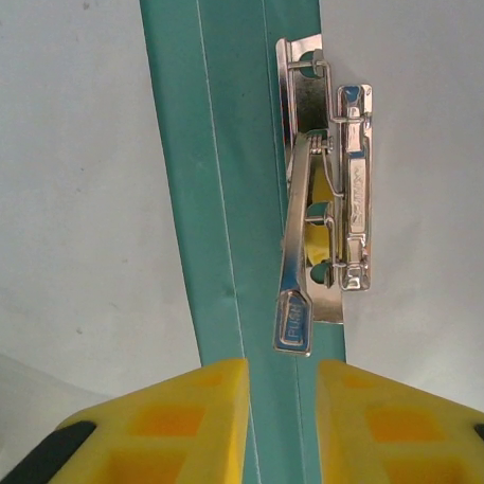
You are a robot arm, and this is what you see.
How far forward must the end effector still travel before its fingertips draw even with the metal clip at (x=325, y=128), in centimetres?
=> about 6.7 centimetres
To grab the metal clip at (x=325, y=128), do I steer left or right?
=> right
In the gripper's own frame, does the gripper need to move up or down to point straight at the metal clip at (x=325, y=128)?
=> up
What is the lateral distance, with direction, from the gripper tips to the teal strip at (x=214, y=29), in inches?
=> left by 0.9 inches
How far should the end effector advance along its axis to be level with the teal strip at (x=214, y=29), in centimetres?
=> about 7.4 centimetres
